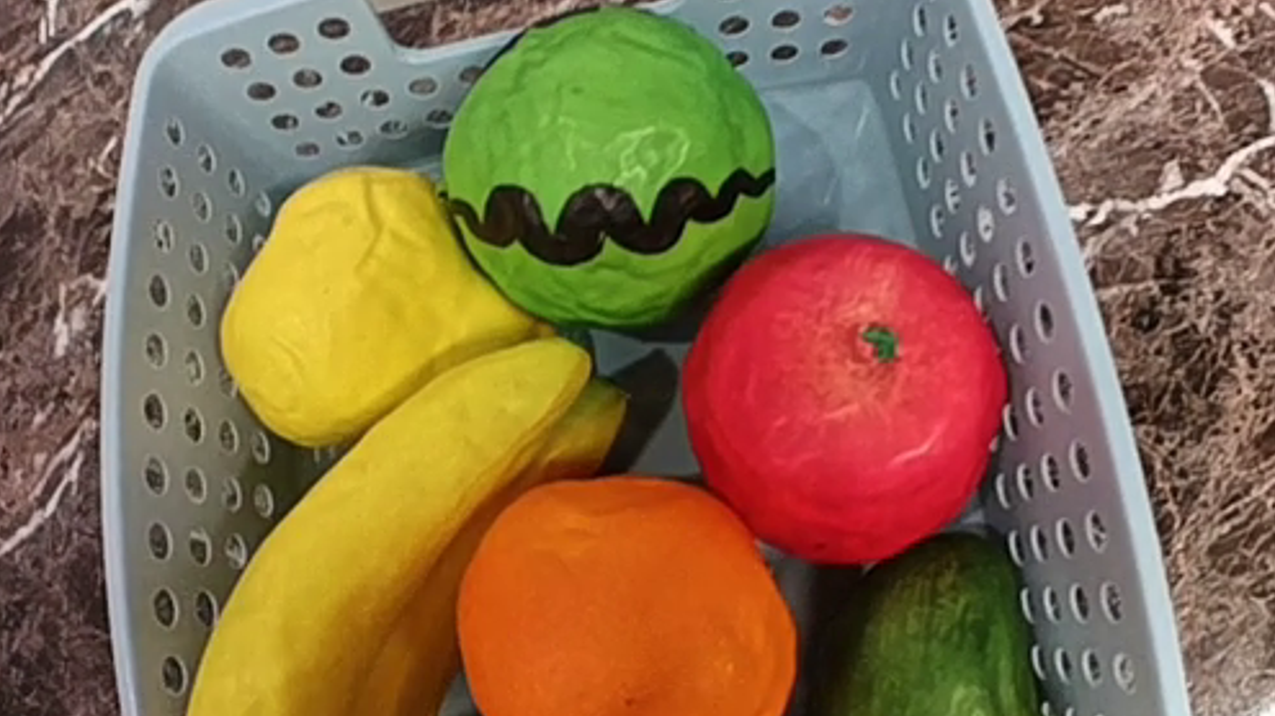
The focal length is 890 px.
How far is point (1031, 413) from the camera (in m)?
0.193
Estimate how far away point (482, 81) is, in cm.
19.1
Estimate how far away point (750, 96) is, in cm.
20.3
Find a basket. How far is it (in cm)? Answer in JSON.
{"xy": [1067, 379], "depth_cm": 17.6}
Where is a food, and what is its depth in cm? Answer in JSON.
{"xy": [840, 392], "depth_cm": 17.4}
